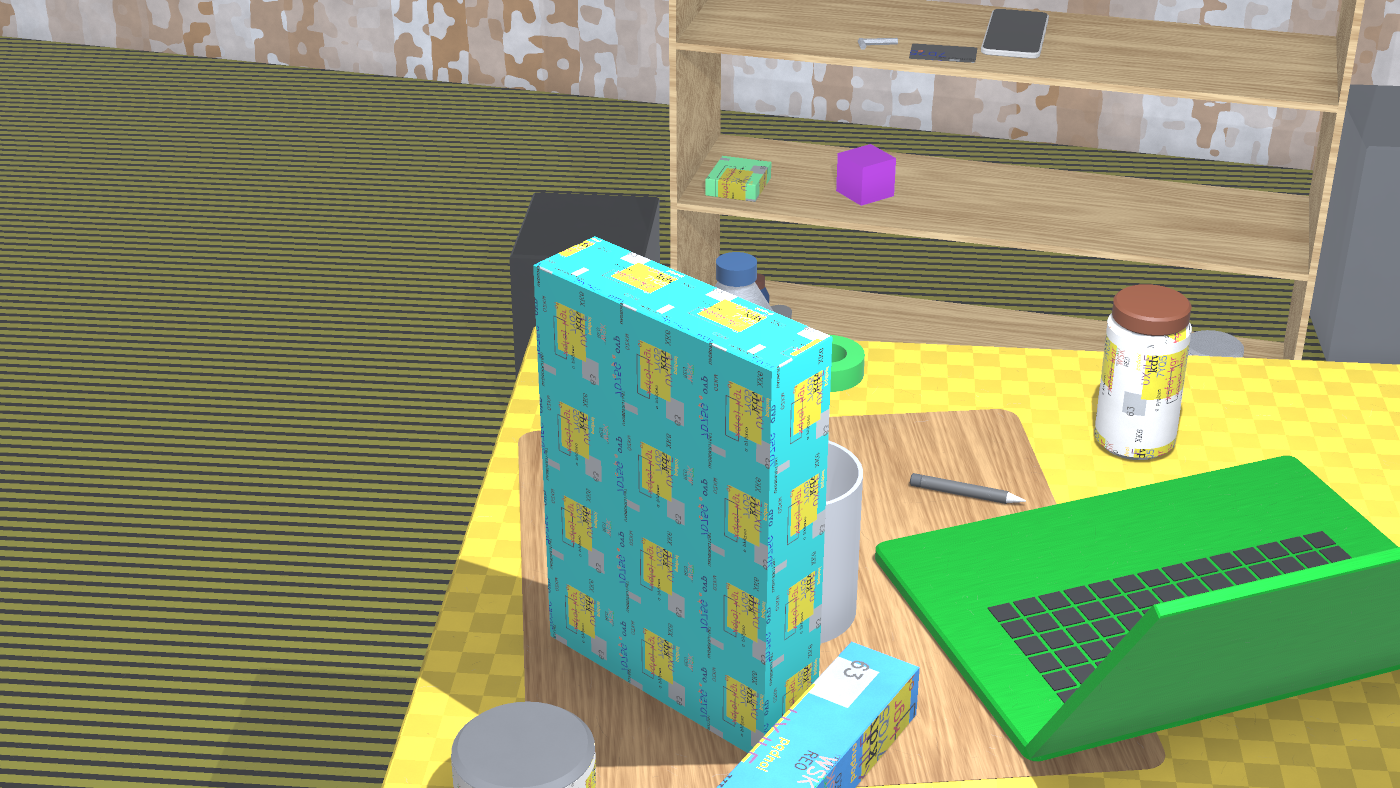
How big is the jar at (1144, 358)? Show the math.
Real span ≈ 13.1 cm
Edges: (1130, 458), (1155, 285)
Span in pixels = sqrt((1155 - 1130)^2 + (458 - 285)^2) = 175 px
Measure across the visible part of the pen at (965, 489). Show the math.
Real span ≈ 8.5 cm
Edges: (910, 479), (1025, 500)
Span in pixels = sqrt((1025 - 910)^2 + (500 - 479)^2) = 117 px
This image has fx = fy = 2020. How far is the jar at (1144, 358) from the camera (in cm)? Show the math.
Distance = focal length * real span / span in pixels = 2020 * 13.1 / 175 = 151.2 cm
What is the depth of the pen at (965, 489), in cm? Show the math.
Distance = focal length * real span / span in pixels = 2020 * 8.5 / 117 = 146.8 cm
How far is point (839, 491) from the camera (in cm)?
134.9
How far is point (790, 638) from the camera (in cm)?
120.2
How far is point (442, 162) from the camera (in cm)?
406.7
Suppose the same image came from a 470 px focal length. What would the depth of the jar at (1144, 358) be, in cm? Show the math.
Distance = focal length * real span / span in pixels = 470 * 13.1 / 175 = 35.2 cm
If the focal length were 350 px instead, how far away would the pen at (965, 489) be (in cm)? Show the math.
Distance = focal length * real span / span in pixels = 350 * 8.5 / 117 = 25.4 cm
